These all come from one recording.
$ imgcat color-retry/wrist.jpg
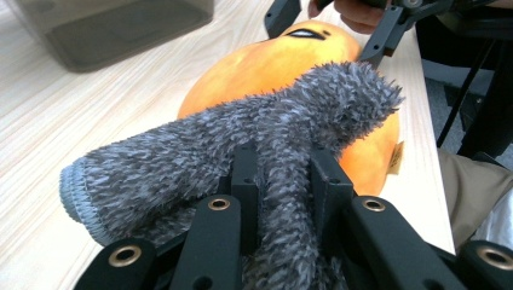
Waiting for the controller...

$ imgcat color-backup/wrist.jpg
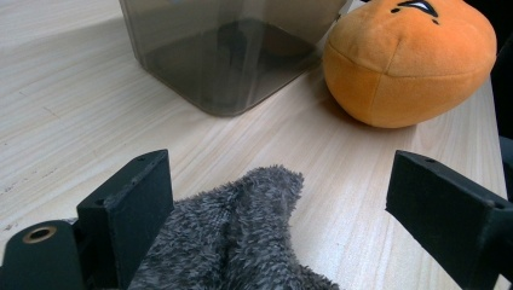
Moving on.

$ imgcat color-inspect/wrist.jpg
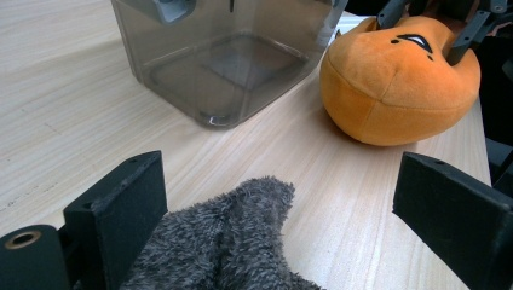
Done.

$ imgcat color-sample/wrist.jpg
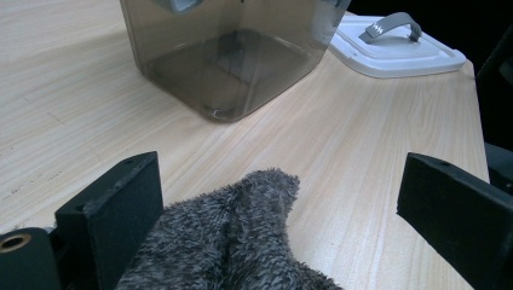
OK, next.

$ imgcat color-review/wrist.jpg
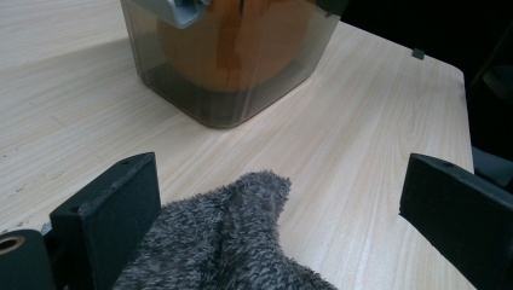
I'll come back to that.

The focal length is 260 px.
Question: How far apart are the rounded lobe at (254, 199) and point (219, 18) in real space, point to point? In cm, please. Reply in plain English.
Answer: The vector from the rounded lobe at (254, 199) to point (219, 18) has a length of 11.4 centimeters.

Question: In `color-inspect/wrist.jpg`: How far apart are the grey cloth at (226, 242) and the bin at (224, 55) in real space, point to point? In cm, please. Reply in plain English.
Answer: The bin at (224, 55) lies at a distance from the grey cloth at (226, 242) of about 11.7 centimeters.

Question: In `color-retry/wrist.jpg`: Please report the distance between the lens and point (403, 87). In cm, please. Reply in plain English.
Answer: The camera is separated from point (403, 87) by 28.4 centimeters.

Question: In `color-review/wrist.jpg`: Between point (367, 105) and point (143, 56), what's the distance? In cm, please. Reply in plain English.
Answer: Straight-line distance, point (367, 105) to point (143, 56): 25.6 centimeters.

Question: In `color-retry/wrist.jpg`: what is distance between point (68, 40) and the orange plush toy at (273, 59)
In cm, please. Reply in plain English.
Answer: The real-world distance between point (68, 40) and the orange plush toy at (273, 59) is approximately 21.8 centimeters.

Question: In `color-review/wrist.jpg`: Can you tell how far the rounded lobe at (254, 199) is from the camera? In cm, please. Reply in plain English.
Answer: In camera coordinates, the rounded lobe at (254, 199) has a depth of 14.7 centimeters.

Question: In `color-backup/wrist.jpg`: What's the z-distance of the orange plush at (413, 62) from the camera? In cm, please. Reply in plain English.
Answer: The range from the camera to the orange plush at (413, 62) is 17.2 centimeters.

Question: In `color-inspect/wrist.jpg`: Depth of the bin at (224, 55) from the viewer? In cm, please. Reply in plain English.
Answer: The depth at the bin at (224, 55) is 17.4 centimeters.

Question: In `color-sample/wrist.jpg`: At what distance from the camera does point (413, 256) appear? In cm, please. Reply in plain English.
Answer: In camera coordinates, point (413, 256) has a depth of 17.4 centimeters.

